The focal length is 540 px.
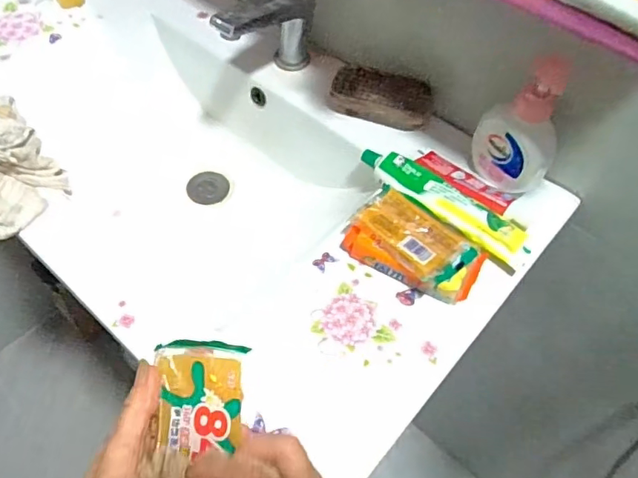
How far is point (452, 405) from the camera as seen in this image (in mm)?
1123

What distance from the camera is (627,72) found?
1.660 ft

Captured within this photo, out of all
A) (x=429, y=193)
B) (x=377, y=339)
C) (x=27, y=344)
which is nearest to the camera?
(x=377, y=339)

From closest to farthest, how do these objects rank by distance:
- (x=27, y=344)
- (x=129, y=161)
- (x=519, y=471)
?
1. (x=129, y=161)
2. (x=519, y=471)
3. (x=27, y=344)

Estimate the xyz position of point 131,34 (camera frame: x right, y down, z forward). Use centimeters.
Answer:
(-27.5, -30.1, 76.6)

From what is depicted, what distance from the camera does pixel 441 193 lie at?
1.939 ft

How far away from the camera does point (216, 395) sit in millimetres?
335

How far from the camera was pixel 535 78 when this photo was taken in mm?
533

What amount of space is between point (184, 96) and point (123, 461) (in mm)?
617

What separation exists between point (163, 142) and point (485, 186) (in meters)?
0.44

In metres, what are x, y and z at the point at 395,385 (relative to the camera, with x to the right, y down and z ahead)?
(0.067, 0.130, 0.487)

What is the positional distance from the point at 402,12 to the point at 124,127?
403 mm

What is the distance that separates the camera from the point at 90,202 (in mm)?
699

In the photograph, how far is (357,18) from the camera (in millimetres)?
678

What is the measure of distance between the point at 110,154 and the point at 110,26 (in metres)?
0.20

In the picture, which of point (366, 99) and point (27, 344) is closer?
point (366, 99)

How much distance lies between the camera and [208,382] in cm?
33.6

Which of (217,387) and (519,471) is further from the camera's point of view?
(519,471)

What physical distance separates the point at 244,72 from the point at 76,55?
9.53 inches

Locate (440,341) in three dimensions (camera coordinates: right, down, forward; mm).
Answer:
(112, 95, 513)

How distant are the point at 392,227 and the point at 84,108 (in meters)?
0.47

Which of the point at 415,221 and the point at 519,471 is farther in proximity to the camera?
the point at 519,471

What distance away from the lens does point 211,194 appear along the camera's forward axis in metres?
0.76
